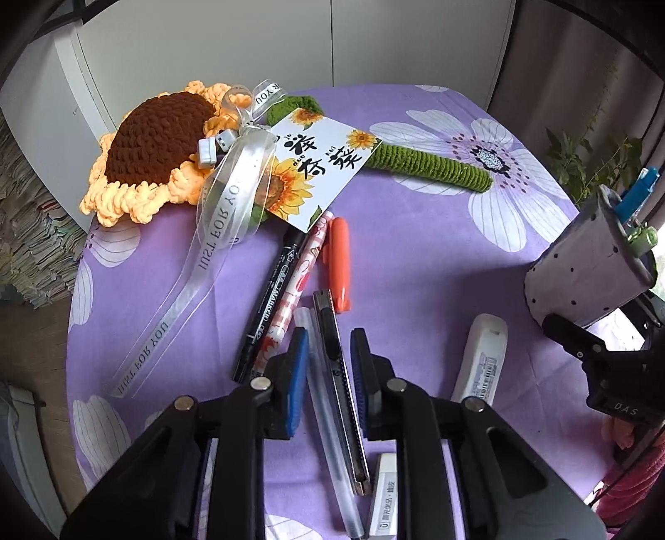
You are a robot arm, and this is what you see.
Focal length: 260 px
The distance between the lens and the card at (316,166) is 18 cm.
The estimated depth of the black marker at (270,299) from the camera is 15 cm.
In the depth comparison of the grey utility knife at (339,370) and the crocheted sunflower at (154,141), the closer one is the grey utility knife.
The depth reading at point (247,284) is 16 cm.
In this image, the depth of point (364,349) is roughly 10 cm.
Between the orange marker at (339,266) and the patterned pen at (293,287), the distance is 3 cm.
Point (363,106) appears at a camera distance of 28 cm.
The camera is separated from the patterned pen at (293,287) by 15 cm.
